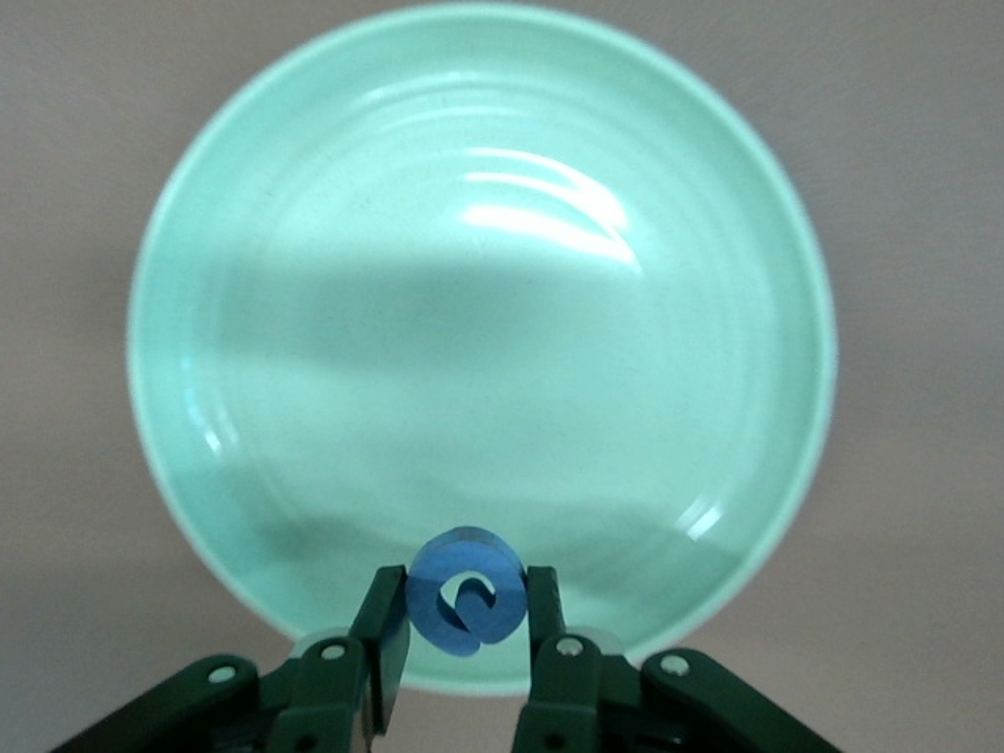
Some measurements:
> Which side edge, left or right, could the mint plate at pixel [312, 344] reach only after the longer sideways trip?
Right
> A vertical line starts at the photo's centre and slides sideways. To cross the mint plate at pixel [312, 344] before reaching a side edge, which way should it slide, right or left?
Left
